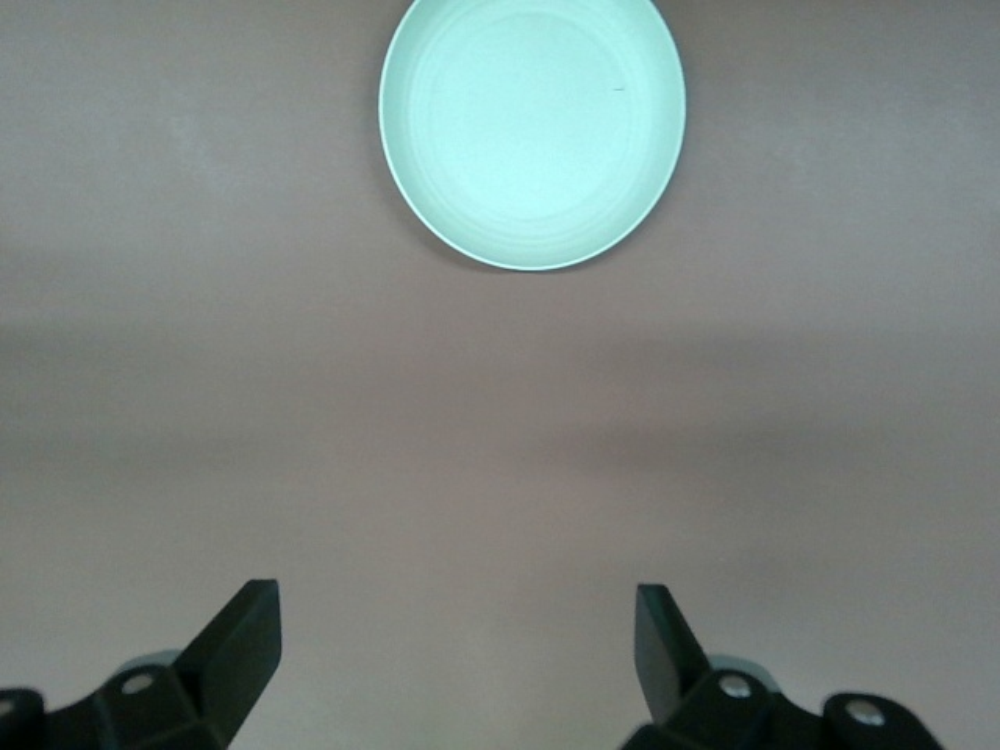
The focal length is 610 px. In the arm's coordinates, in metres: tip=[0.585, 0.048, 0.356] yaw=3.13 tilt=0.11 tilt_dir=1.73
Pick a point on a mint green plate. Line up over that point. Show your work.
Mint green plate: pixel (533, 113)
Going straight down, the gripper lands at: (479, 355)
Gap right in the picture ~ 0.046 m
Gap up in the picture ~ 0.190 m
Picture right, in the arm's axes = (cos(yaw), sin(yaw)) = (cos(3.13), sin(3.13)) = (-1.000, 0.012)
Picture up, in the arm's axes = (-sin(yaw), cos(yaw)) = (-0.012, -1.000)
Move = gap right * picture right + gap up * picture up = 0.046 * (-1.000, 0.012) + 0.190 * (-0.012, -1.000) = (-0.048, -0.189) m
Goal = tip + move = (0.585, 0.048) + (-0.048, -0.189) = (0.537, -0.141) m
Length of the move = sqrt((-0.048)**2 + (-0.189)**2) = 0.195 m
Lined up before moving (within 0.02 m)? 0.195 >= 0.02, so no
